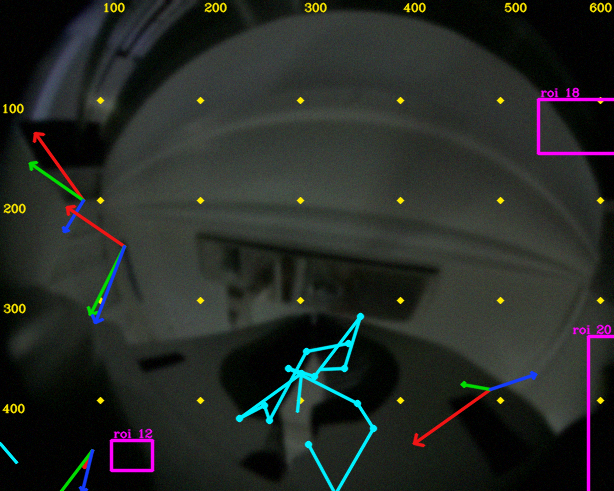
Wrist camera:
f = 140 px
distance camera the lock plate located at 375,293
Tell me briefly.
The depth is 13.8 cm.
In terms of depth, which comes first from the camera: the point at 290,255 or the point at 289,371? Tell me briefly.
The point at 289,371 is closer to the camera.
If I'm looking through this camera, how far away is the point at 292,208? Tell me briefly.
It's roughly 11.5 cm from the lens.
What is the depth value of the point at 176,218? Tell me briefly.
Roughly 16.2 cm.
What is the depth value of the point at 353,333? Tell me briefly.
Looks like 7.3 cm.
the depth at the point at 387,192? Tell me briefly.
It's roughly 9.2 cm from the lens.
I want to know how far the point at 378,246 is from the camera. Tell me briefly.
About 10.8 cm from the camera.
